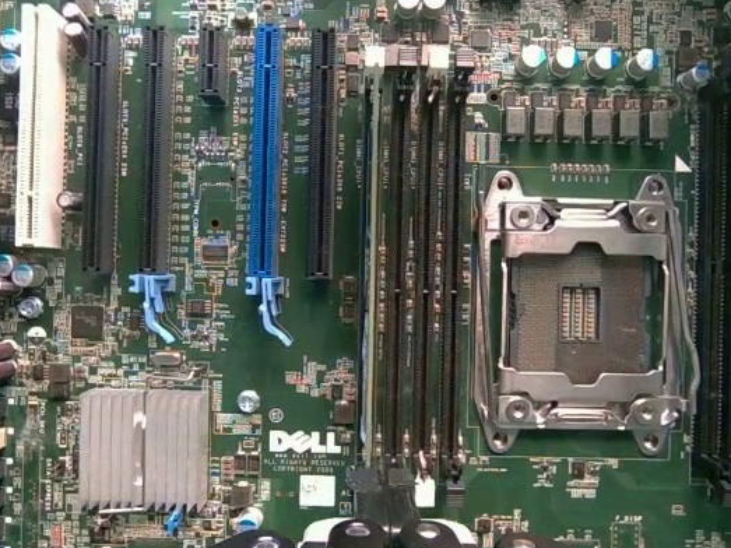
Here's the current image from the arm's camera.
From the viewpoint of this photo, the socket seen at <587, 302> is 20.3 cm away.
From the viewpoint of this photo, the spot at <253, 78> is 19.8 cm away.
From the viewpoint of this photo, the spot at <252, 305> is 20.4 cm away.
